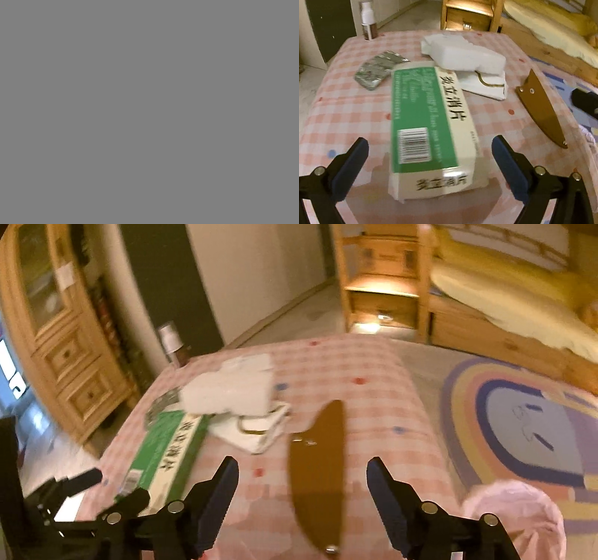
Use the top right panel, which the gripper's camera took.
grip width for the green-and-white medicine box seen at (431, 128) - 7.9 cm
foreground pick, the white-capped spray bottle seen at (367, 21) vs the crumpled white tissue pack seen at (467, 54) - The crumpled white tissue pack
